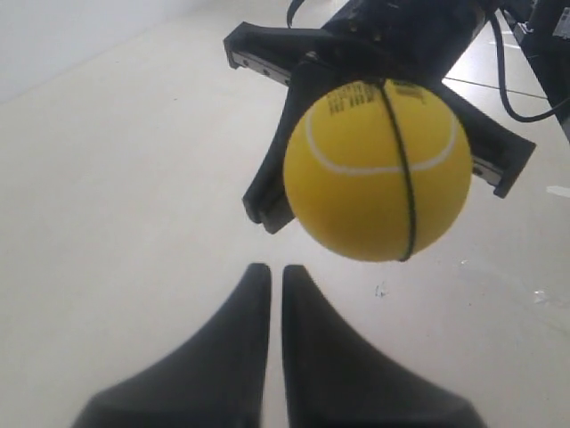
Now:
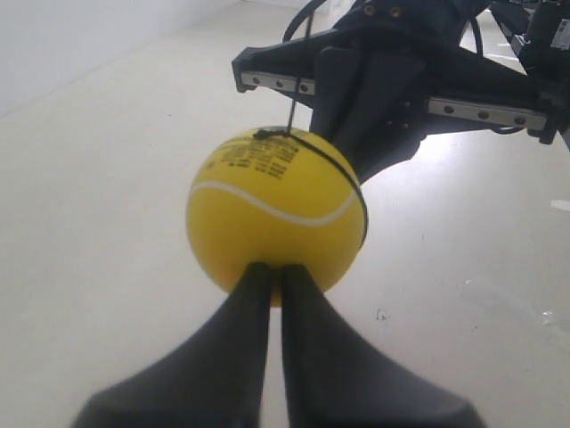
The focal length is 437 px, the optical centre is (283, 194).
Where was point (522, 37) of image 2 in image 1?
[524, 25]
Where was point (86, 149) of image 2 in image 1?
[95, 131]
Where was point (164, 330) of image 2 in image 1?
[174, 303]
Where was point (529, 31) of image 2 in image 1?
[532, 19]
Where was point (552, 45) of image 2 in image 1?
[554, 33]
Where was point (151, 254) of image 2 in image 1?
[161, 233]
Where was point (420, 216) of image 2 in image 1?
hidden
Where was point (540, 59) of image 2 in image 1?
[542, 47]
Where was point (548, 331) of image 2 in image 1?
[539, 308]
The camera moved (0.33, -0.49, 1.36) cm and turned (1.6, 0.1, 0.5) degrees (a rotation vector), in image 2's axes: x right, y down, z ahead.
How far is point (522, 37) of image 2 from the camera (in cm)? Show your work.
In image 1: (524, 25)
Lens distortion: small
Corrected for the turn = (524, 25) rotated by (-1.6, -0.1, -0.5) degrees = (519, 37)
Shift in x = 519 - 522 = -3 px, too small to triangulate
Depth by eye: about 99.4 cm
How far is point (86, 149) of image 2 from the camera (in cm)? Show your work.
In image 1: (95, 131)
Lens distortion: small
Corrected for the turn = (95, 131) rotated by (-1.6, -0.1, -0.5) degrees = (94, 145)
Shift in x = 94 - 86 = 8 px, too small to triangulate
Depth by eye: about 49.0 cm
